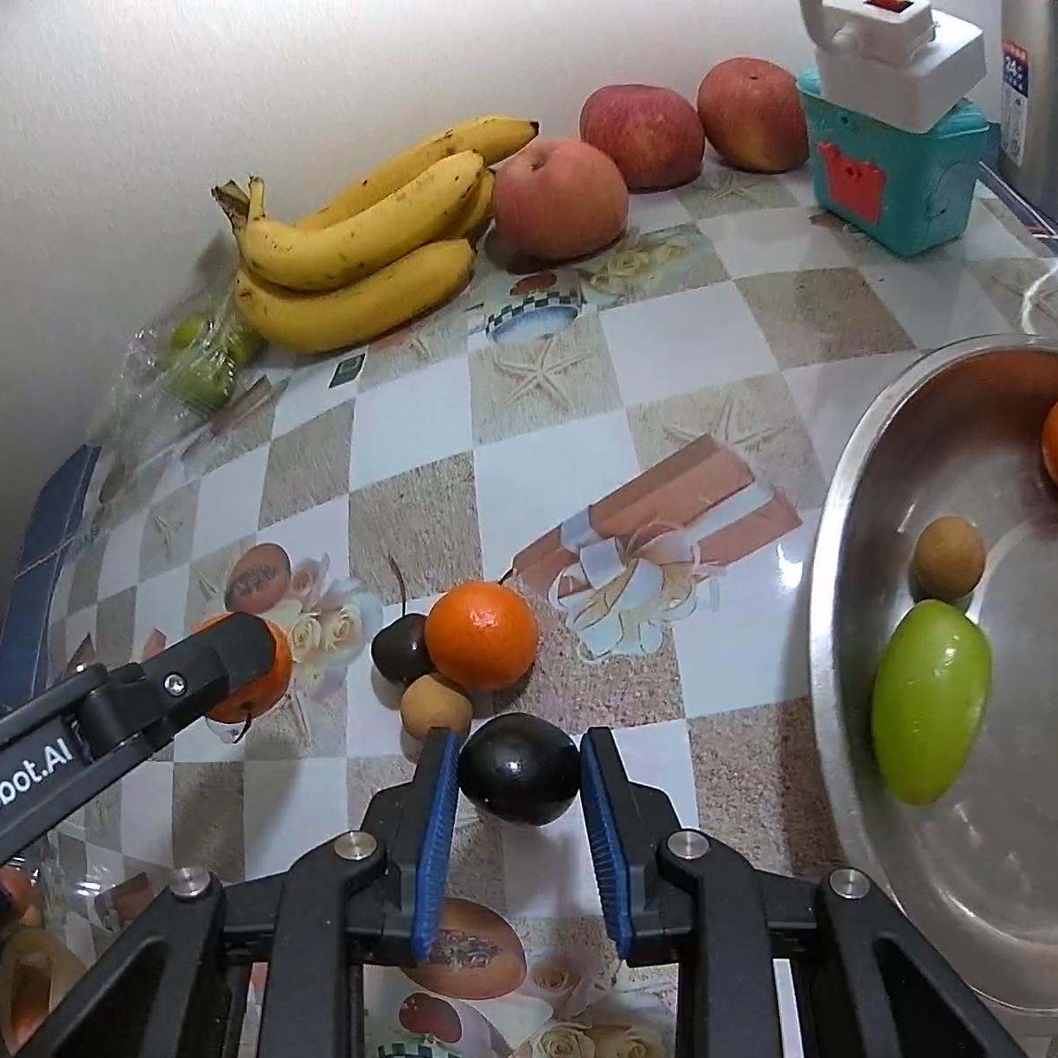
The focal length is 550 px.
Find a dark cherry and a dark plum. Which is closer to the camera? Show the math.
Dark cherry: at (398, 648), depth ≈ 19.3 cm
Dark plum: at (518, 768), depth ≈ 11.5 cm
Comparison: 11.5 < 19.3
Answer: dark plum
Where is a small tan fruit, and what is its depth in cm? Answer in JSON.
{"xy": [433, 706], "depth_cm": 17.9}
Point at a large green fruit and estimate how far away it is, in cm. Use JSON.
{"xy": [931, 700], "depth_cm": 10.9}
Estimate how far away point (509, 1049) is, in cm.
14.6
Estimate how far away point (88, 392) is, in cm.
44.3
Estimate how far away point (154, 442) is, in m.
0.389
